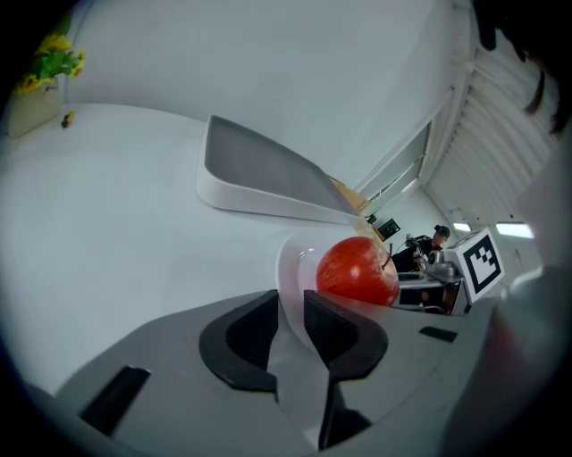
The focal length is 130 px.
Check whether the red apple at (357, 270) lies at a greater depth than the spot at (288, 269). Nope
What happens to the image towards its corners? The corners go dark, as in a round fisheye view.
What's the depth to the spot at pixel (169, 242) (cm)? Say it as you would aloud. Eight centimetres
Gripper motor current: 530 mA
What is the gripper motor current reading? 530 mA
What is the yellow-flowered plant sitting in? The yellow flowers are in a pale pot at the left.
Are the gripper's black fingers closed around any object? No, the fingers are open with a gap between them and aren't gripping anything.
